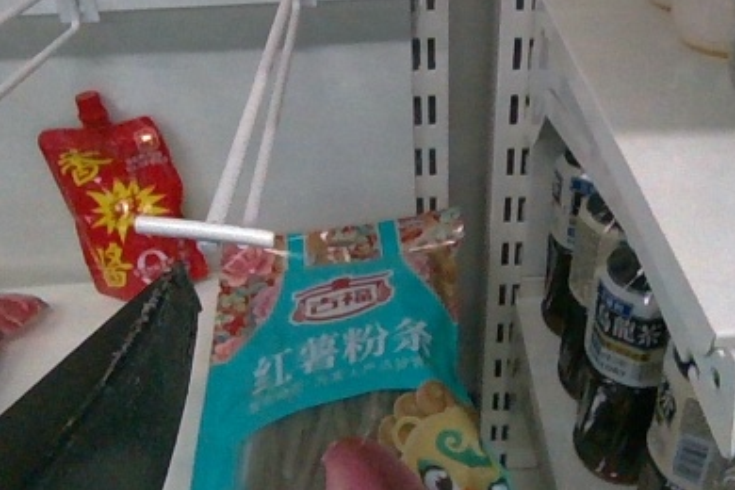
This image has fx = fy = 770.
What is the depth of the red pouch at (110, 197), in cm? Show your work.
True span ≈ 8.4 cm
Edges: (72, 213), (175, 172)
Span in the image = √((175 − 72)² + (213 − 172)²) = 111 px
Depth = focal length × true span ÷ span in the image = 770 × 8.4 ÷ 111 = 58.3 cm
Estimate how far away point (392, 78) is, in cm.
58.5
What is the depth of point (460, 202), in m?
0.675
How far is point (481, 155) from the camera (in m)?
0.653
